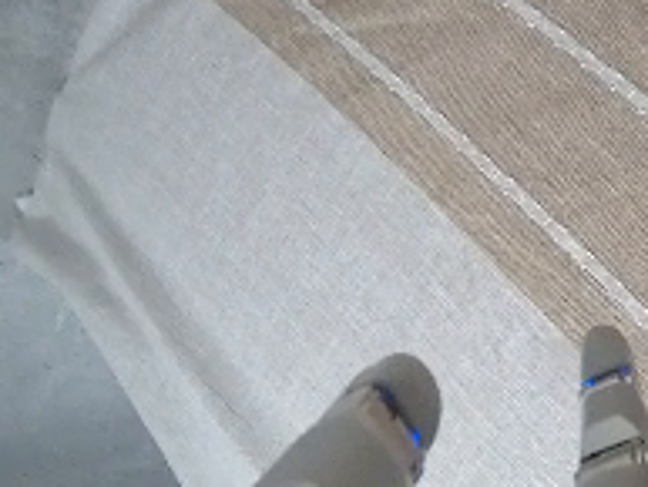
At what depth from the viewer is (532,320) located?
56.0 cm

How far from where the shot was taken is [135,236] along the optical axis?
38.92 inches

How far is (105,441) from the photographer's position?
5.249ft

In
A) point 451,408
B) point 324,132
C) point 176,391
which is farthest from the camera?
point 176,391

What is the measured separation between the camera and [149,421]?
961mm

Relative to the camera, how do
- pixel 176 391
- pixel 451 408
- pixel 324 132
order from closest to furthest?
1. pixel 451 408
2. pixel 324 132
3. pixel 176 391

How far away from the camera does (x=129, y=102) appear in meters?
1.009

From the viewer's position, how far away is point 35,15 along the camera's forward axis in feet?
3.525

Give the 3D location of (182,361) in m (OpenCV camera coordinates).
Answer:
(-0.142, 0.123, 0.915)

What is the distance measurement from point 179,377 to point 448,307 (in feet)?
1.301

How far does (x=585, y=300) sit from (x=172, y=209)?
1.764ft

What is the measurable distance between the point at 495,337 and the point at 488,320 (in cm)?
1.4

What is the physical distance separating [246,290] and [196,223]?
0.107 m

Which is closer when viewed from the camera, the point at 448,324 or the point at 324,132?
the point at 448,324

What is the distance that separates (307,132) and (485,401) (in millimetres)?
307

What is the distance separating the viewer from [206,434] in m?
0.877

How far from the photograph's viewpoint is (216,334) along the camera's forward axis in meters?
0.867

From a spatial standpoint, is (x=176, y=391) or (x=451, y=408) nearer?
(x=451, y=408)

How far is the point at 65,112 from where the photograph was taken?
1.121 metres

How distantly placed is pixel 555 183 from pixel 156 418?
1.905 ft

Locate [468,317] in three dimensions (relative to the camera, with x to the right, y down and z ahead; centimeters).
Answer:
(11.7, 5.5, 60.8)

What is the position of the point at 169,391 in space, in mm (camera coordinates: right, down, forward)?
(-159, 156, 933)
